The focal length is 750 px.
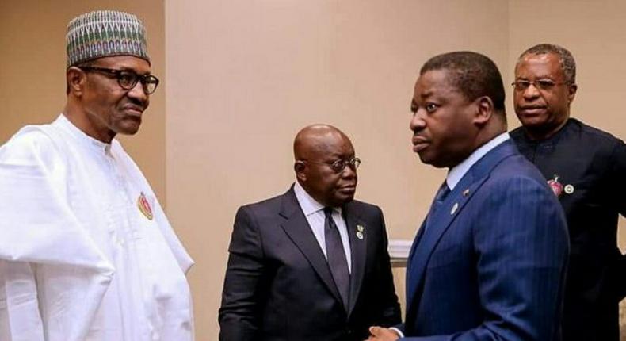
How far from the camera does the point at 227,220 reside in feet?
11.4

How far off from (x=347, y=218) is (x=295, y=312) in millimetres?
383

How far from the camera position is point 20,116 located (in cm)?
394

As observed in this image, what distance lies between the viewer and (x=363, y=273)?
2.48 metres

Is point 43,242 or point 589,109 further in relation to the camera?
point 589,109

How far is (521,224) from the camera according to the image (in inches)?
55.3

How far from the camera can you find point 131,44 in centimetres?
201

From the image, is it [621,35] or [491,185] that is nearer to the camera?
[491,185]

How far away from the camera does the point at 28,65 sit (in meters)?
3.93

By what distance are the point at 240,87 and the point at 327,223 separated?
1143mm

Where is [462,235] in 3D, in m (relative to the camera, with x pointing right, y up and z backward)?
(0.30, -0.13, -1.51)

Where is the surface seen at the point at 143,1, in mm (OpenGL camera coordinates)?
(-853, 849, -3760)

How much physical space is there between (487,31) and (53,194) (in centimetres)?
268

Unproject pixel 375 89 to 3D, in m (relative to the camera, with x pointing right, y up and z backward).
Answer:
(0.31, 0.39, -3.63)

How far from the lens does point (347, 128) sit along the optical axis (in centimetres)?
358

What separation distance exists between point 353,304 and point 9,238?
1146 millimetres

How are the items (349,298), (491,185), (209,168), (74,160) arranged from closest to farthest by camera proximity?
1. (491,185)
2. (74,160)
3. (349,298)
4. (209,168)

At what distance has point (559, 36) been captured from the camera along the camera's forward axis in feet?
12.1

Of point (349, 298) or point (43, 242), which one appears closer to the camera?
point (43, 242)

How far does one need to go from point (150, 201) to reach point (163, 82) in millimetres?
1562

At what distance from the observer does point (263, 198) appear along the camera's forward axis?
350cm

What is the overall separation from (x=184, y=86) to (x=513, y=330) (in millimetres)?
2343

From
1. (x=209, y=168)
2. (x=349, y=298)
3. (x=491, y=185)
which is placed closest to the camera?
(x=491, y=185)
